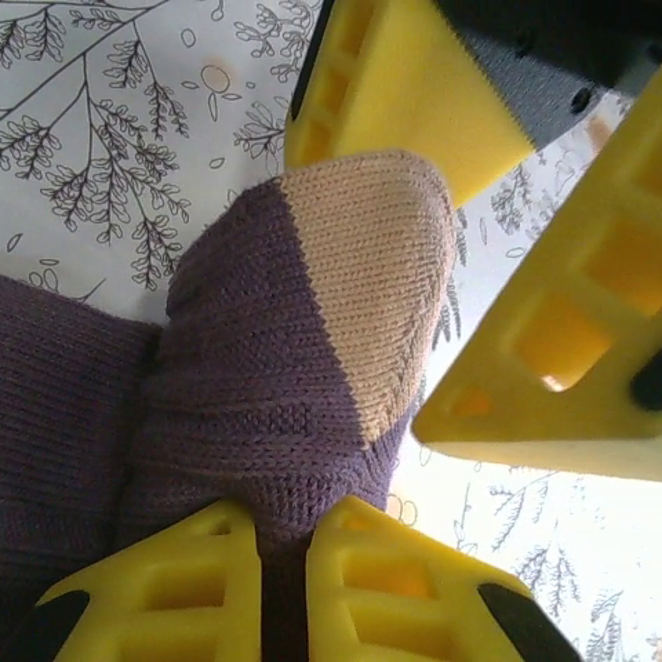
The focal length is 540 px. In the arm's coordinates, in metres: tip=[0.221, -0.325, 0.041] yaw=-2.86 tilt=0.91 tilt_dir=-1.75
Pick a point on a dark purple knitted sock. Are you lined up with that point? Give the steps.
Dark purple knitted sock: pixel (304, 299)
Spot straight below the gripper: (214, 526)
Error right in the picture ~ -0.007 m (measured in the arm's xy plane; from this camera angle, the point appears right of the landing spot)
Error up in the picture ~ 0.033 m
Picture right, in the arm's axes = (cos(yaw), sin(yaw)) = (cos(-2.86), sin(-2.86)) = (-0.961, -0.278)
Picture up, in the arm's axes = (-sin(yaw), cos(yaw)) = (0.278, -0.961)
Move = error right * picture right + error up * picture up = -0.007 * (-0.961, -0.278) + 0.033 * (0.278, -0.961) = (0.016, -0.030) m
Target = tip + move = (0.221, -0.325) + (0.016, -0.030) = (0.237, -0.355) m
Length of the move = sqrt(0.016**2 + (-0.030)**2) = 0.034 m
Lined up (within 0.02 m)? 0.034 >= 0.02, so no
